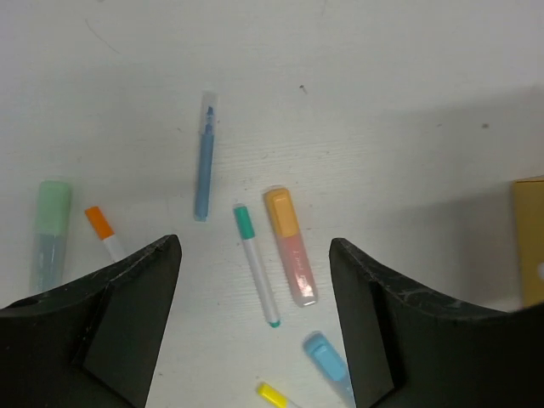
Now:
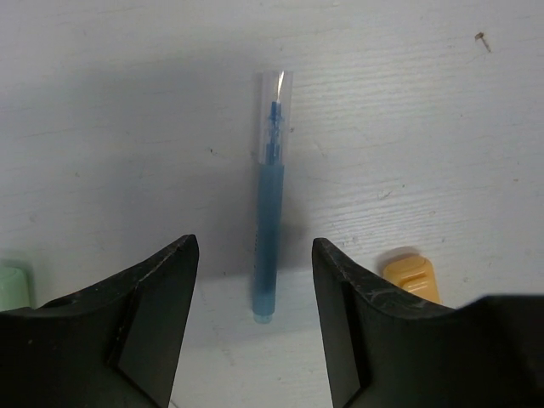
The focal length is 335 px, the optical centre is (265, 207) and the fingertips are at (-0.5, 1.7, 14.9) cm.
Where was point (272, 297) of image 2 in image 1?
[206, 205]
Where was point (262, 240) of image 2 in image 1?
[201, 172]
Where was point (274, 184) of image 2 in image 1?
[209, 143]
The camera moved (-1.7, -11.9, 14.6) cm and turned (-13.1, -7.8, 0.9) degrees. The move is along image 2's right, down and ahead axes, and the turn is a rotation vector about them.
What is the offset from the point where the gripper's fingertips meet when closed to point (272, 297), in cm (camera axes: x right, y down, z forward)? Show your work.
Same point in image 1: (206, 205)
Lens distortion: small
With the camera's turn undone = (206, 205) rotated by (13.1, 7.8, -0.9) degrees = (251, 128)
Shift in y = 128 - 297 = -169 px
Pixels from centre = 128 - 207 = -79 px
Depth = (focal length * move down - pixels from centre * move ahead) / shift = (335 * (-11.9) - (-79) * 14.6) / (-169) = (-3986.5 - (-1153.4)) / (-169) = -2833.1 / (-169) = 16.8 cm
Right of the camera = (x - centre x) * depth / focal length = (272 - 265) * 16.8 / 335 = 0.4 cm
Down from the camera = (y - centre y) * depth / focal length = (297 - 207) * 16.8 / 335 = 4.5 cm
Offset = (right, down, depth) - fingertips = (0.4, 4.5, 16.8) - (-0.5, 1.7, 14.9) = (0.9, 2.8, 1.9) cm
Between the fingers? no
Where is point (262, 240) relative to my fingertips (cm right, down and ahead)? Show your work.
Same point in image 1: (201, 172)
Lens distortion: small
With the camera's turn undone = (201, 172) rotated by (13.1, 7.8, -0.9) degrees = (244, 93)
Shift in y = 93 - 240 = -147 px
Pixels from centre = 93 - 207 = -114 px
Depth = (focal length * move down - pixels from centre * move ahead) / shift = (335 * (-11.9) - (-114) * 14.6) / (-147) = (-3986.5 - (-1664.4)) / (-147) = -2322.1 / (-147) = 15.8 cm
Right of the camera = (x - centre x) * depth / focal length = (262 - 265) * 15.8 / 335 = -0.1 cm
Down from the camera = (y - centre y) * depth / focal length = (240 - 207) * 15.8 / 335 = 1.6 cm
Offset = (right, down, depth) - fingertips = (-0.1, 1.6, 15.8) - (-0.5, 1.7, 14.9) = (0.4, -0.1, 0.9) cm
Between the fingers? maybe
